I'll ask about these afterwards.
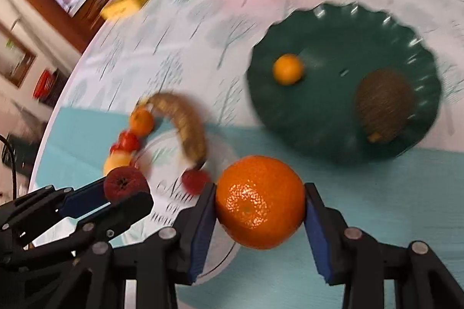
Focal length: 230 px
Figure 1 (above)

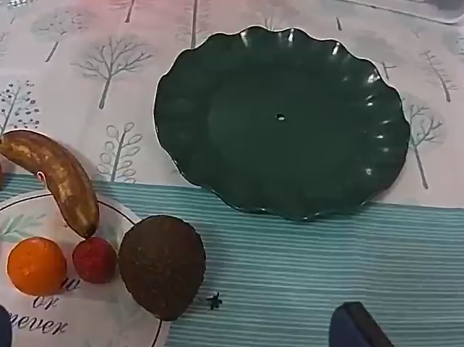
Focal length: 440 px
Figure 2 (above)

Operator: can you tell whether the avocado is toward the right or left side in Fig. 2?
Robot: left
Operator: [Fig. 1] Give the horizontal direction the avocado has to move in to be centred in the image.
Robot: left
